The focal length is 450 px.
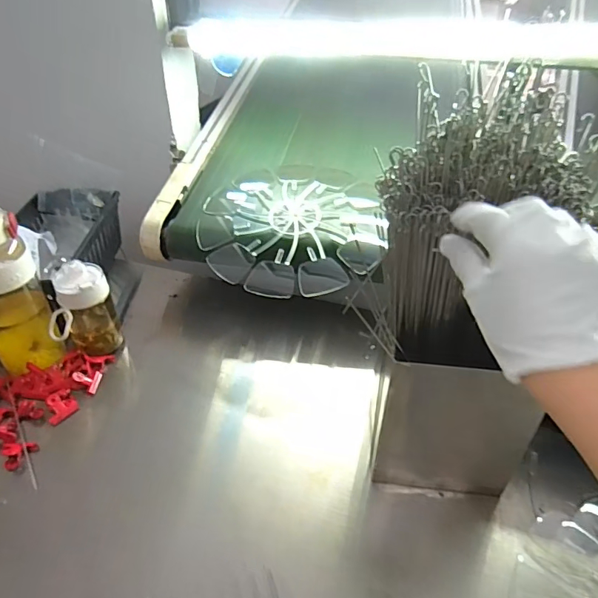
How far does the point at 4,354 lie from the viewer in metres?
0.640

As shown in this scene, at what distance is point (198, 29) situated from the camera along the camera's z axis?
0.853 meters

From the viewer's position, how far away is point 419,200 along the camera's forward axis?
392 mm

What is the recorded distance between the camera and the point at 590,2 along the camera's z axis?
1.496 metres

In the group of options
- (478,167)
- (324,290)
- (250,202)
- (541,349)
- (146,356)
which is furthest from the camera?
(146,356)

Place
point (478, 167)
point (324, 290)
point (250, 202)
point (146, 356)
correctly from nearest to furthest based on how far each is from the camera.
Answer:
point (478, 167) → point (324, 290) → point (250, 202) → point (146, 356)

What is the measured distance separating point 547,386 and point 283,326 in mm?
673

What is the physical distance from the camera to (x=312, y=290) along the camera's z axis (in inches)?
26.32

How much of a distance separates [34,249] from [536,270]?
819 millimetres

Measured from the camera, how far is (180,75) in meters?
0.931

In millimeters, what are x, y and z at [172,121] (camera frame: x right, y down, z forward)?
(-264, -370, 945)

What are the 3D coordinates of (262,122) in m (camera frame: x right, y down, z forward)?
(-0.077, -0.373, 0.955)

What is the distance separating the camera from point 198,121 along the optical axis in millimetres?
1018

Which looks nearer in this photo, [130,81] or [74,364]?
[74,364]

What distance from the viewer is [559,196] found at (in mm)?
388

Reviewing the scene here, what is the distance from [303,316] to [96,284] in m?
0.405

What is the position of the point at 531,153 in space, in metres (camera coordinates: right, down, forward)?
(0.206, -0.129, 0.400)

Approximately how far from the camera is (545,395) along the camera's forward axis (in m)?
0.266

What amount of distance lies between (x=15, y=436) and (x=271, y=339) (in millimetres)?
462

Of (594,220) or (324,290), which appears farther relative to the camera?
(324,290)

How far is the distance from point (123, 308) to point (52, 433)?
11.97 inches

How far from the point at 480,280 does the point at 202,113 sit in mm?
909

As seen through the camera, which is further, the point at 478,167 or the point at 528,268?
the point at 478,167
